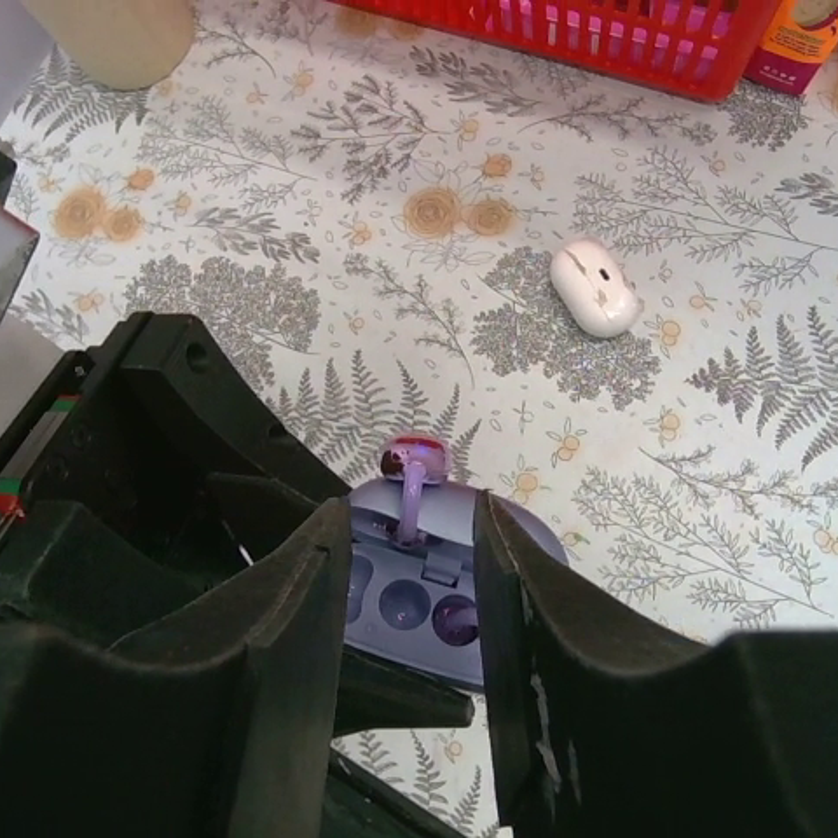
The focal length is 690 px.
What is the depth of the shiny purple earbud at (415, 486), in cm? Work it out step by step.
True span ≈ 2.7 cm
Edges: (415, 435), (415, 543)
Span in the image = 543 − 435 = 108 px
Depth = focal length × true span ÷ span in the image = 690 × 2.7 ÷ 108 = 17.3 cm
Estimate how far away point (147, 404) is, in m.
0.169
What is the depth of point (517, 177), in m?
0.471
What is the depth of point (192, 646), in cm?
7.2
